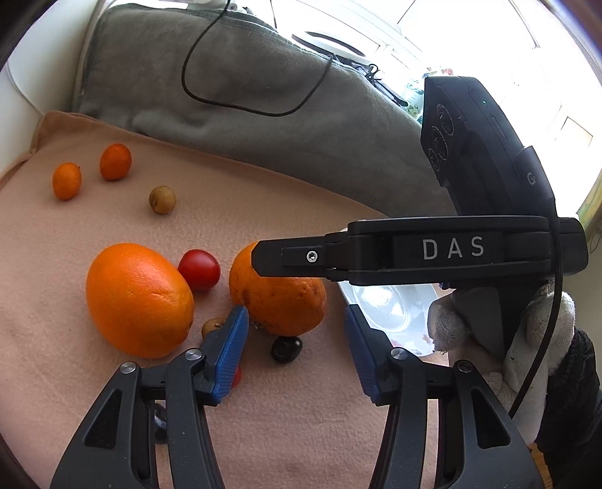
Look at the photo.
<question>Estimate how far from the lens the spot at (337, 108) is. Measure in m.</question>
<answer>roughly 0.254 m</answer>
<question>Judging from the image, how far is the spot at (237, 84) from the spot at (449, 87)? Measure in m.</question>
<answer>roughly 0.234 m</answer>
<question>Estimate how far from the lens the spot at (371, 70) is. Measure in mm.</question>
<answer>roughly 317 mm</answer>
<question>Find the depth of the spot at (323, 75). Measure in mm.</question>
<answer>roughly 224 mm</answer>
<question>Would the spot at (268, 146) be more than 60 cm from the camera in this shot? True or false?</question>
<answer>false</answer>
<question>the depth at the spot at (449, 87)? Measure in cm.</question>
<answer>roughly 7.1 cm</answer>
